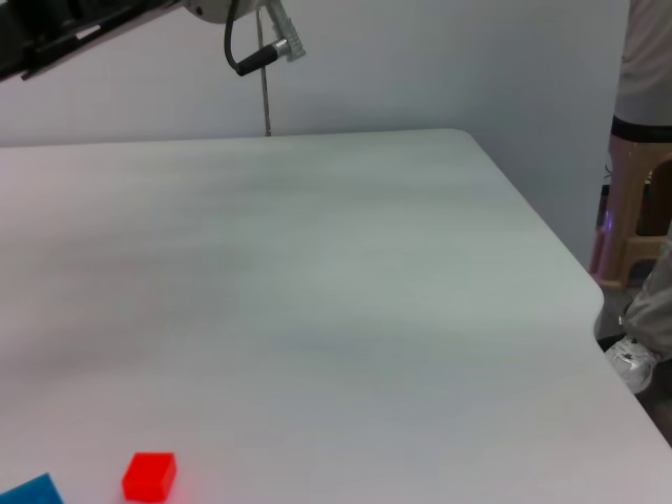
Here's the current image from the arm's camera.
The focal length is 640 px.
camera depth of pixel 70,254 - 0.456 meters
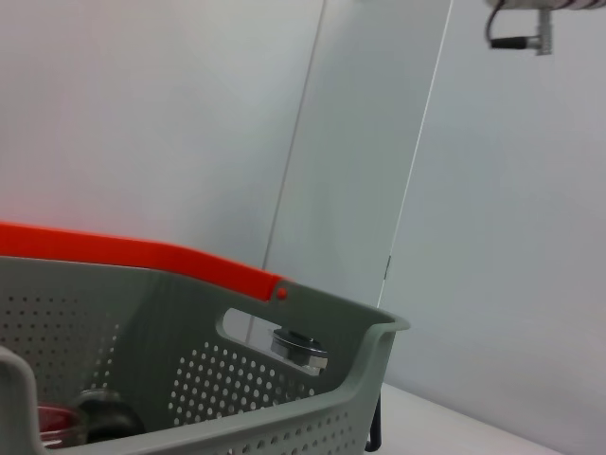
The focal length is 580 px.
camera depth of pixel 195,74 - 0.537 meters
